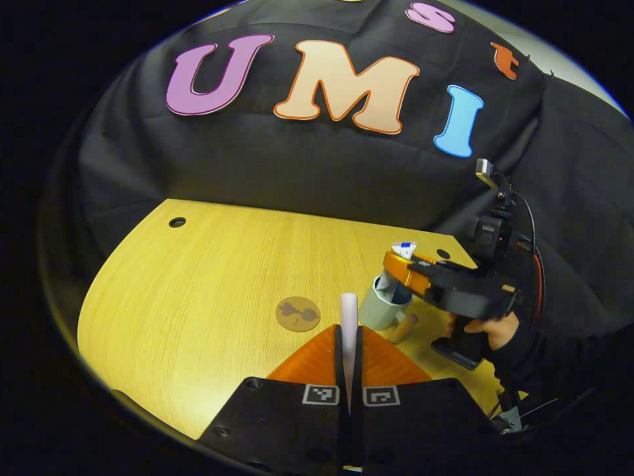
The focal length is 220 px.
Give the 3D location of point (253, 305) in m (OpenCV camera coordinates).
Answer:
(-0.133, 0.152, 0.399)

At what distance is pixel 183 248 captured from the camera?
47.7cm

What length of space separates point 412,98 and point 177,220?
0.812 meters

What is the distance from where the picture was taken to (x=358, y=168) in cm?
60.6

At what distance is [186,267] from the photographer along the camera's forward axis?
0.431m

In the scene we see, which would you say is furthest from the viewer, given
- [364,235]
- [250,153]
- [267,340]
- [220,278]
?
[364,235]

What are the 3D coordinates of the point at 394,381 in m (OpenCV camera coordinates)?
(0.032, 0.075, 0.071)

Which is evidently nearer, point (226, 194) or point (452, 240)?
point (226, 194)

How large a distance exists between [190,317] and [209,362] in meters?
0.107

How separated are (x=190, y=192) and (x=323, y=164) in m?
0.455

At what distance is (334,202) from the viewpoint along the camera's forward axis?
0.692 metres

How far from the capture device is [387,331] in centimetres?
38.4

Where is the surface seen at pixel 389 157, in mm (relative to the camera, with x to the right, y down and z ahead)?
(213, -285, 578)

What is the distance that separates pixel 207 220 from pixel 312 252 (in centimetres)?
34.7

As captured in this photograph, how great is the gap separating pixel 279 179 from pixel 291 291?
38.0cm

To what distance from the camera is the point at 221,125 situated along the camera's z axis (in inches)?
18.31

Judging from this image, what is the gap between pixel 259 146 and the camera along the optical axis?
0.536 m

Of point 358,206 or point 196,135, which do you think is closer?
point 196,135

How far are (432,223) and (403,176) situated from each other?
297 mm

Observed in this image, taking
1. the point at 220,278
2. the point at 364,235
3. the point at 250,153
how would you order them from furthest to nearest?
the point at 364,235, the point at 250,153, the point at 220,278

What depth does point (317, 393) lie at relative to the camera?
0.203 feet

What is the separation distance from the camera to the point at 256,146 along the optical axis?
0.534 m
